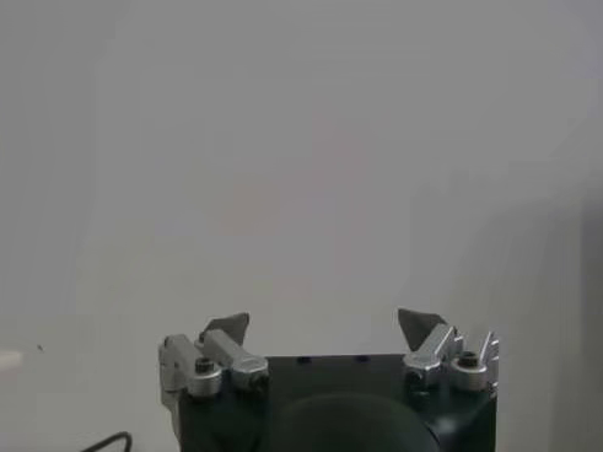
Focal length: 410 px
the spot at pixel (472, 95) depth (from camera)	638 mm
the spot at pixel (588, 319) depth (from camera)	614 mm
the spot at pixel (181, 214) depth (from camera)	544 mm
the spot at pixel (59, 374) depth (from camera)	501 mm
